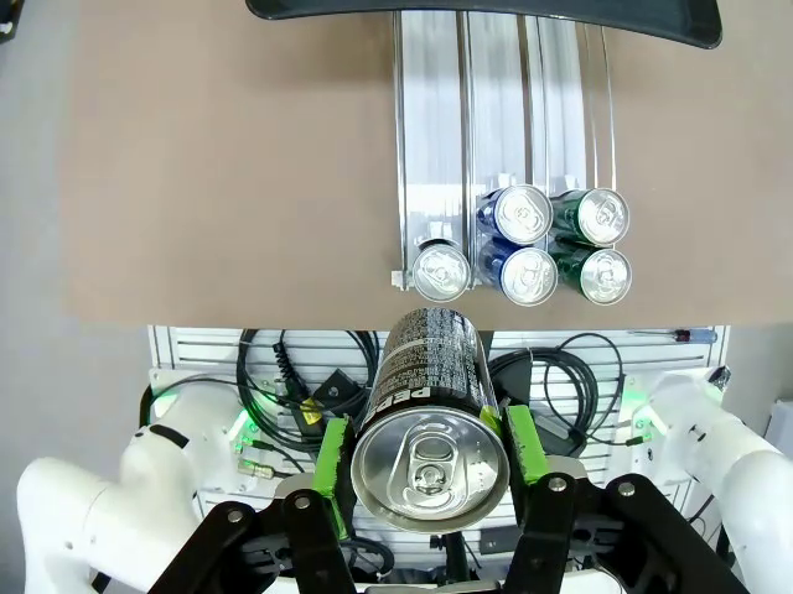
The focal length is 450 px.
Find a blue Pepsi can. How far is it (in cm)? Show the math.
Pixel: (522, 272)
Edge pixels: (510, 300), (522, 248)
Size in pixels = √((522 − 510)² + (300 − 248)²) = 53 px
Real size ≈ 4.6 cm
Depth = focal length × real size / size in pixels = 450 × 4.6 / 53 = 39.1 cm
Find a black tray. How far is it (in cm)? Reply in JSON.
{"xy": [687, 21], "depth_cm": 25.1}
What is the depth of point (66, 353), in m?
1.550
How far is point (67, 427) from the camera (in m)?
1.633
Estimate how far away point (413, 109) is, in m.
0.479
